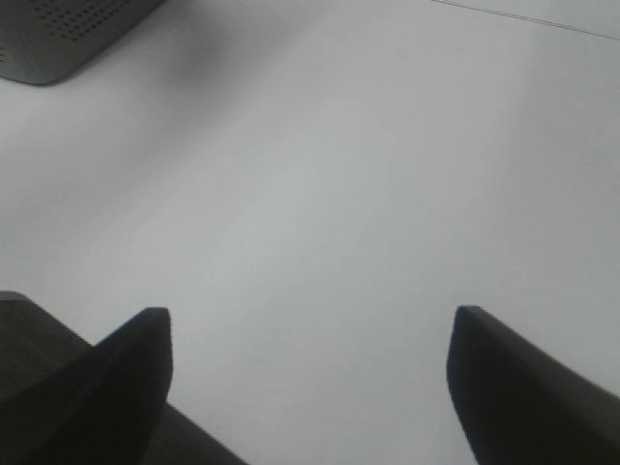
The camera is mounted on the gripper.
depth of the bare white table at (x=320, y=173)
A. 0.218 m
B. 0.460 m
B.
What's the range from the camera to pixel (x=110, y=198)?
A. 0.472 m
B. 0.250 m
A.
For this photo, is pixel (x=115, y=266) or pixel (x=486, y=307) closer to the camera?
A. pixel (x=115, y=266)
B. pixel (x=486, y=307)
B.
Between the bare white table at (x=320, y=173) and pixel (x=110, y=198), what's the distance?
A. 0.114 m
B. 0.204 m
B.
